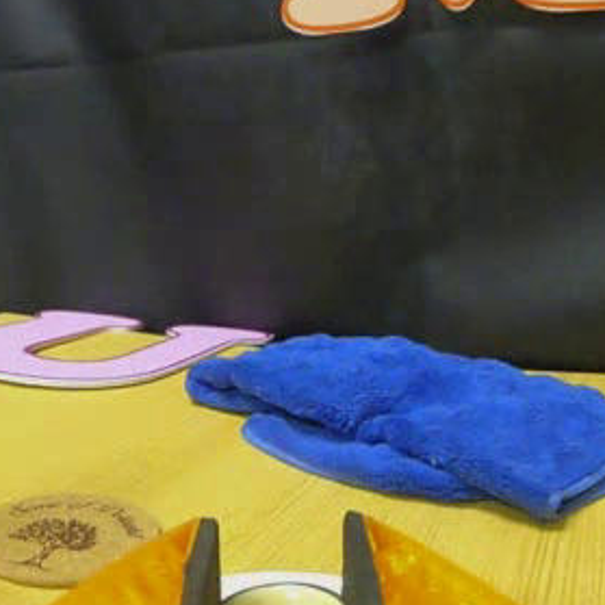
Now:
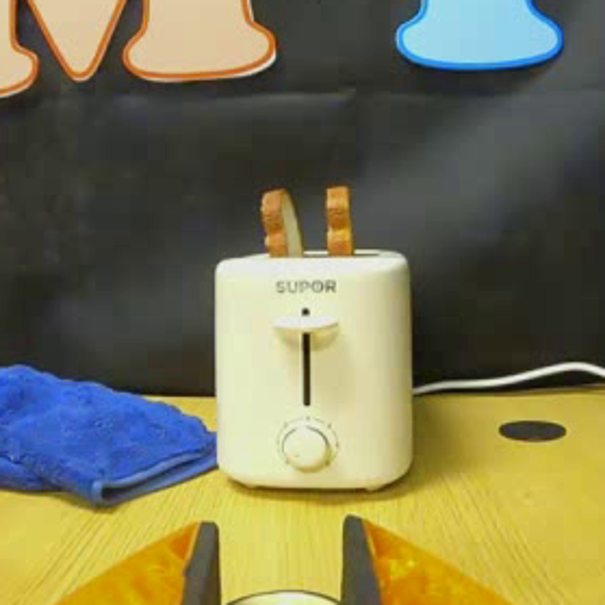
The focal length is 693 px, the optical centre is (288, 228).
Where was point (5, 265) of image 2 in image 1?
[370, 222]
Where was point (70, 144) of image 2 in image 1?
[446, 83]
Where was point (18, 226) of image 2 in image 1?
[387, 178]
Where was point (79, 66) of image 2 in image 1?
out of view
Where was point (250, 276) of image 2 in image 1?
out of view
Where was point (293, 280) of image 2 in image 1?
out of view
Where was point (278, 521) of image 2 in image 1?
out of view
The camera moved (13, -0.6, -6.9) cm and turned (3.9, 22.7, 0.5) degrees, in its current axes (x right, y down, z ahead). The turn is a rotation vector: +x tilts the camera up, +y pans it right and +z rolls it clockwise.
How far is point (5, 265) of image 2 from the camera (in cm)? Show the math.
Same point in image 1: (370, 222)
Lens distortion: too large to triangulate
Depth ≈ 75.0 cm
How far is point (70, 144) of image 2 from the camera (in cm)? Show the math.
Same point in image 1: (446, 83)
Lens distortion: too large to triangulate
Depth ≈ 71.9 cm
